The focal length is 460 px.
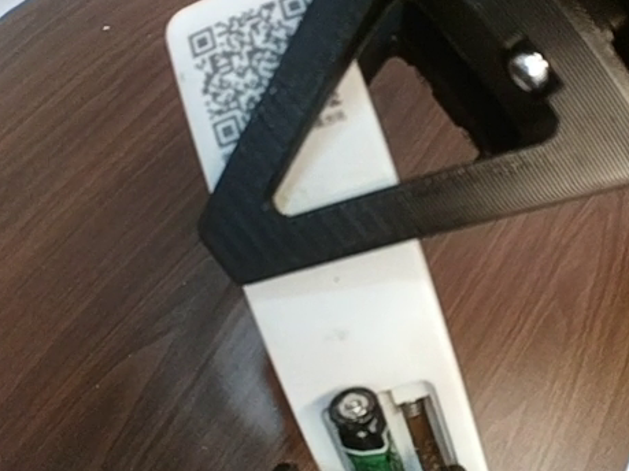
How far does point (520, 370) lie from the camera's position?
24.1 cm

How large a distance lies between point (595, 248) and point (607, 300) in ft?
0.130

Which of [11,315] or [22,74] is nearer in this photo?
[11,315]

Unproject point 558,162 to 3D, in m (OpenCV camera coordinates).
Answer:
(0.036, -0.011, 0.061)

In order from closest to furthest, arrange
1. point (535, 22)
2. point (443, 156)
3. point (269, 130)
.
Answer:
1. point (535, 22)
2. point (269, 130)
3. point (443, 156)

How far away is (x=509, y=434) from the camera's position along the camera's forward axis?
224 mm

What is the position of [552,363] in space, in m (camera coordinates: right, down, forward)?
(0.141, 0.077, 0.242)

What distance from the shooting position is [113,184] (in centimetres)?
29.9

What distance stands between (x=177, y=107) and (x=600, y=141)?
321 millimetres

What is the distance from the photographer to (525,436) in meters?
0.223

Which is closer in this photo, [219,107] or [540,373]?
[219,107]

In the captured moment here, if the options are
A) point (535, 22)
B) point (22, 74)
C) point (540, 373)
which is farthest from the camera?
point (22, 74)

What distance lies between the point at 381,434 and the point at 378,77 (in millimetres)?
315

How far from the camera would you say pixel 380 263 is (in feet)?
0.274

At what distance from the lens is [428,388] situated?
0.085m

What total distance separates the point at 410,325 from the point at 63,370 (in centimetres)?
23.6

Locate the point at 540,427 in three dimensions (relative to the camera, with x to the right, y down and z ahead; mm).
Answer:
(127, 110, 224)

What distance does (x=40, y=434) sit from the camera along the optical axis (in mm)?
220

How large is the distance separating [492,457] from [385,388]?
181mm

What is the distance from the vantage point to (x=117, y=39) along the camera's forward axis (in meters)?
0.376

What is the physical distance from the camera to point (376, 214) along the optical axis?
0.250ft

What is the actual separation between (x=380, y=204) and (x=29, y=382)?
10.22 inches

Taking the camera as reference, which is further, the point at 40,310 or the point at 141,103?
the point at 141,103
